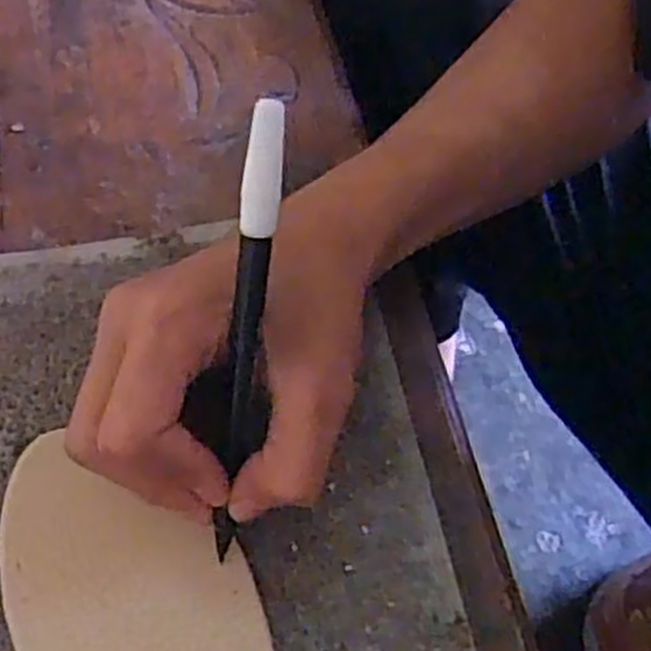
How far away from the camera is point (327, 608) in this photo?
0.295 m

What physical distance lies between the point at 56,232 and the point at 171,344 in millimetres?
155

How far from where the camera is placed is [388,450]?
326mm

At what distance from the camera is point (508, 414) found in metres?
0.817

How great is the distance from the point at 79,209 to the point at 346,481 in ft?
0.572

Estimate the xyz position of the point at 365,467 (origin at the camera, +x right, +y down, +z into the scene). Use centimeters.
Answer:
(1.4, 5.2, 32.1)

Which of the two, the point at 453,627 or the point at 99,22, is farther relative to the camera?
the point at 99,22

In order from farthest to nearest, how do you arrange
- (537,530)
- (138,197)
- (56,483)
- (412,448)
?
(537,530), (138,197), (412,448), (56,483)

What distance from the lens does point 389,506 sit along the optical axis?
1.034 feet

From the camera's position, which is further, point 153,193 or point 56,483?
point 153,193

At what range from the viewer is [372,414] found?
332 mm

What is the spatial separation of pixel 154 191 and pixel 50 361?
10.3 cm

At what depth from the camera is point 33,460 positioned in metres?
0.299

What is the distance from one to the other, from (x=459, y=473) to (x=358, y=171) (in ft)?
0.407

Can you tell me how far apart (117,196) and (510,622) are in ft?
0.791

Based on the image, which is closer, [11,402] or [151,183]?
[11,402]

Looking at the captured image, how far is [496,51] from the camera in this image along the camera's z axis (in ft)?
1.253

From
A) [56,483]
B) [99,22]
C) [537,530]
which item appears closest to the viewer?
[56,483]

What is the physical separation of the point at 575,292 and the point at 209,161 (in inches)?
9.61

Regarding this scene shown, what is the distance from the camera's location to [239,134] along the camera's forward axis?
1.375 ft

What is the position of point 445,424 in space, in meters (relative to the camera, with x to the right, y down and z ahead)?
(0.048, 0.040, 0.358)

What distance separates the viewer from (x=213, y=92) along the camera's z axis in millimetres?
430

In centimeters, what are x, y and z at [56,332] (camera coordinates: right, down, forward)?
(-10.6, 0.3, 33.7)
